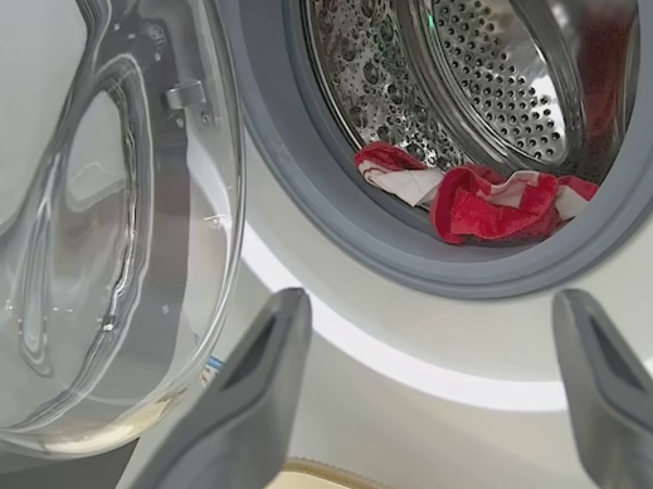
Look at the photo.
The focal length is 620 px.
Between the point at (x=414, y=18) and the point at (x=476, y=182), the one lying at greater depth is the point at (x=414, y=18).
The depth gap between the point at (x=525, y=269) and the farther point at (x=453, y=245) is 8.9 centimetres.
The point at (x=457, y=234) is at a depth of 43.9 centimetres.
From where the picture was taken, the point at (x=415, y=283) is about 42.5 centimetres away.
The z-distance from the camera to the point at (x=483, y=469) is 44.2 centimetres.
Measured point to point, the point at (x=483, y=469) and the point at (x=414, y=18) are 50.4 centimetres apart.
